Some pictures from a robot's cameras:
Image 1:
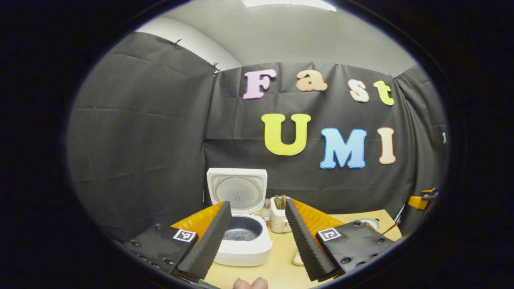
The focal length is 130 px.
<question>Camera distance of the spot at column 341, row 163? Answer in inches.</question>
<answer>Approximately 30.9 inches.</answer>
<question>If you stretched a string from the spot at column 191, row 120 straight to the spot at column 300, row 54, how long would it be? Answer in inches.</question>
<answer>Approximately 111.1 inches.</answer>
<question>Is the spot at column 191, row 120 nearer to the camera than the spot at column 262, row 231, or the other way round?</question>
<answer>The spot at column 262, row 231.</answer>
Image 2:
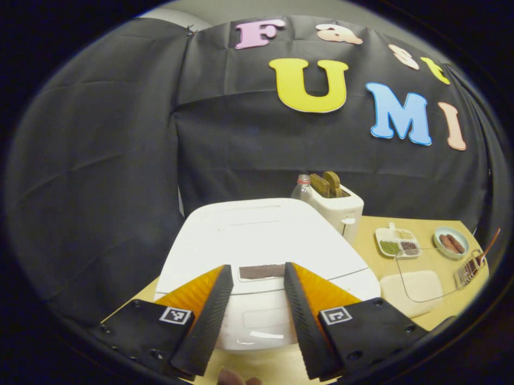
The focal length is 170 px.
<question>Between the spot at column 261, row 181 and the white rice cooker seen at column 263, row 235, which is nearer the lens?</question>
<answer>The white rice cooker seen at column 263, row 235.</answer>
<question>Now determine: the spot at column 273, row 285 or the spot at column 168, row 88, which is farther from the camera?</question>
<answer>The spot at column 168, row 88.</answer>
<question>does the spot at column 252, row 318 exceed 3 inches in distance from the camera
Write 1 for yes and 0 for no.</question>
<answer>1</answer>
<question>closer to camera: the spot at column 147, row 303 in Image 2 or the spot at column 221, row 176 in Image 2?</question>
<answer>The spot at column 147, row 303 in Image 2.</answer>
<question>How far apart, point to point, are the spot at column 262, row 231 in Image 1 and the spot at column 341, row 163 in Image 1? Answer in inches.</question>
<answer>Approximately 29.0 inches.</answer>
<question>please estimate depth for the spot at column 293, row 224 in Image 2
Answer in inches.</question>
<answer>Approximately 9.5 inches.</answer>
